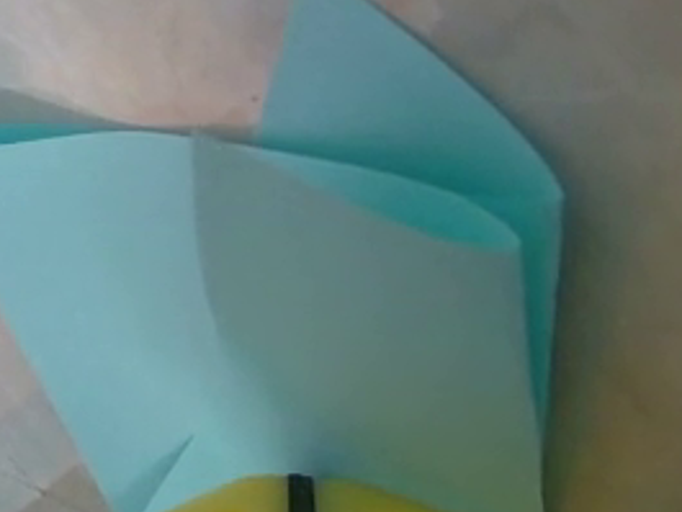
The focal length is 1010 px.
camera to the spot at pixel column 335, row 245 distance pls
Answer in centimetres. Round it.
It's about 7 centimetres away.

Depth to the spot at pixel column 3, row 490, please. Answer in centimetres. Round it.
About 17 centimetres.

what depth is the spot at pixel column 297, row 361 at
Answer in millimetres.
85 millimetres.

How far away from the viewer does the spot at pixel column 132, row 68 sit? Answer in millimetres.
It's roughly 78 millimetres from the lens.

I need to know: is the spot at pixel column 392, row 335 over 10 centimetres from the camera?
No

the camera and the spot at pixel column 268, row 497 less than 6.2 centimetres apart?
No

